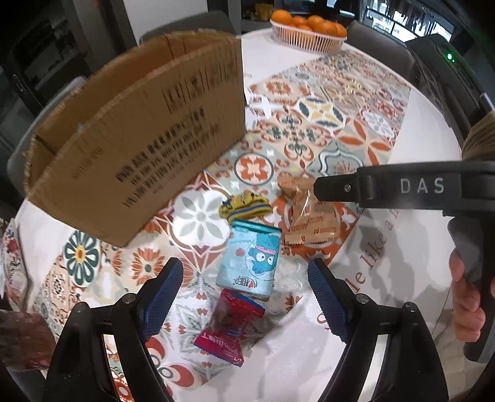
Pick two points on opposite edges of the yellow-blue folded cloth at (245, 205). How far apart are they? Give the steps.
Real size ≈ 5.7 cm
Opposite edges: (218, 211), (268, 201)
Size in pixels = sqrt((268 - 218)^2 + (211 - 201)^2) = 51 px
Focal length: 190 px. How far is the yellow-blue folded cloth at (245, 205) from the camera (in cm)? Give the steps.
Distance from the camera = focal length * real size / size in pixels = 190 * 5.7 / 51 = 21.2 cm
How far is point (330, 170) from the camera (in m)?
0.244
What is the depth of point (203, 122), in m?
0.175
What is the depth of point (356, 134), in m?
0.271
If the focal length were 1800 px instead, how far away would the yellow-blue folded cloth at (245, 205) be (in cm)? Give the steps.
Distance from the camera = focal length * real size / size in pixels = 1800 * 5.7 / 51 = 201.2 cm
